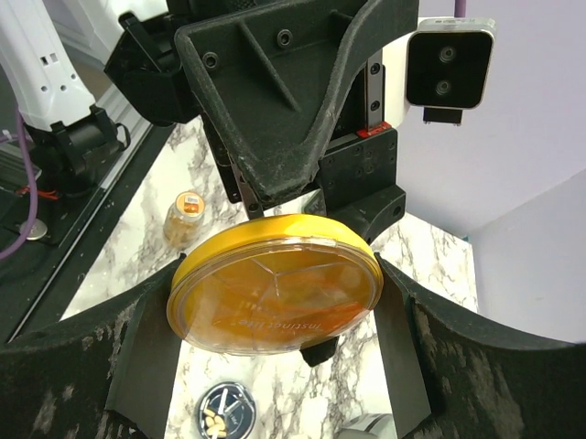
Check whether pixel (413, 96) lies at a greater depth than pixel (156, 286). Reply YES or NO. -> YES.
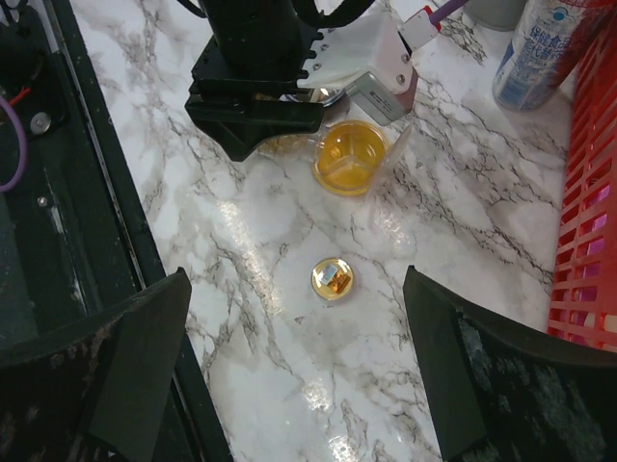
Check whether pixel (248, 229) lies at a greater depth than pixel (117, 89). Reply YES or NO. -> NO.
